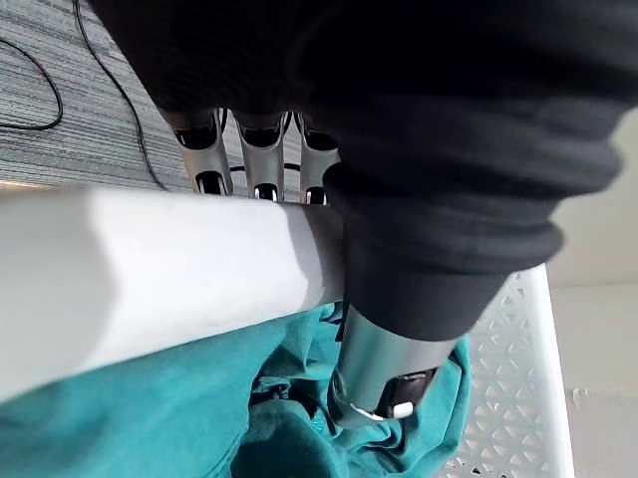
<question>what depth is the spot at <260, 130> at
Measure in inches.</question>
<answer>It's 4.9 inches away.</answer>
<question>what depth is the spot at <43, 178> at
Measure in inches.</question>
<answer>It's 18.0 inches away.</answer>
<question>what depth is the spot at <286, 74> at
Measure in inches.</question>
<answer>It's 2.5 inches away.</answer>
<question>what depth is the spot at <340, 238> at
Measure in inches.</question>
<answer>It's 3.3 inches away.</answer>
